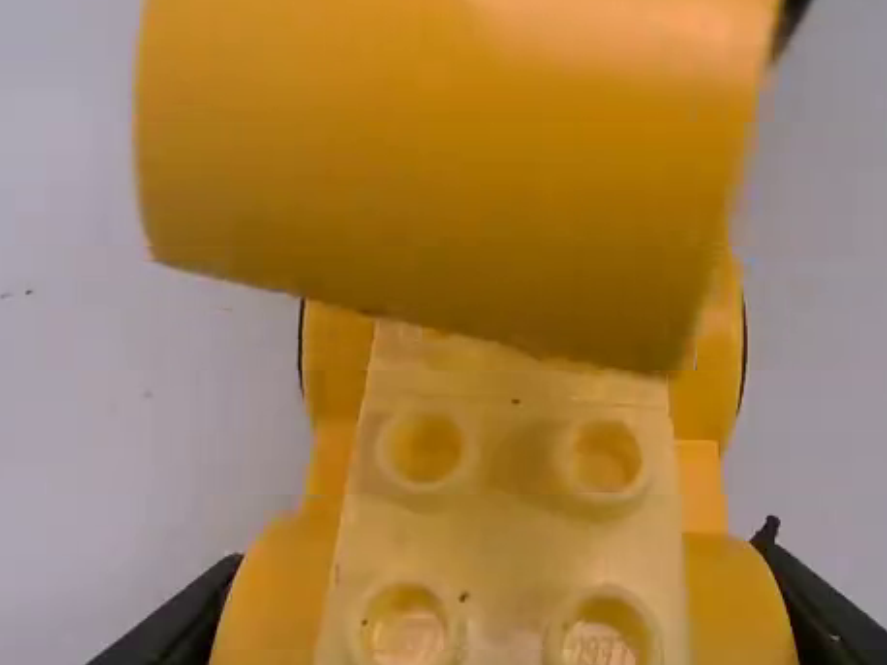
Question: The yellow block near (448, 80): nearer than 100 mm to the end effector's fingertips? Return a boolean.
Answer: true

